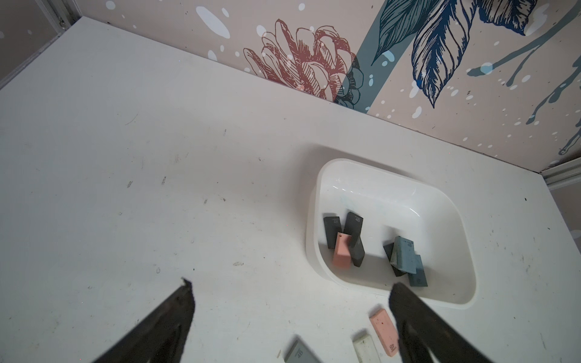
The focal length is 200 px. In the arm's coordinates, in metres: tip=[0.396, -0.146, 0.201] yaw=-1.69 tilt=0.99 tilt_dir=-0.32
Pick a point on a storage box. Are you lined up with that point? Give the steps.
Storage box: pixel (378, 194)
Where the gripper would land, going straight down: (245, 293)
Error right in the image ≈ 0.213 m
Error up in the image ≈ 0.143 m
Image right, in the arm's axes = (cos(yaw), sin(yaw)) = (cos(-1.69), sin(-1.69)) = (-0.119, -0.993)
Image up, in the arm's axes = (-sin(yaw), cos(yaw)) = (0.993, -0.119)
Move = error right × image right + error up × image up = 0.213 × (-0.119, -0.993) + 0.143 × (0.993, -0.119) = (0.117, -0.229) m
New position = tip + move = (0.396, -0.146) + (0.117, -0.229) = (0.513, -0.375) m
Distance to move = √(0.117² + (-0.229)²) = 0.257 m
Lined up (within 0.02 m)? 0.257 ≥ 0.02, so no
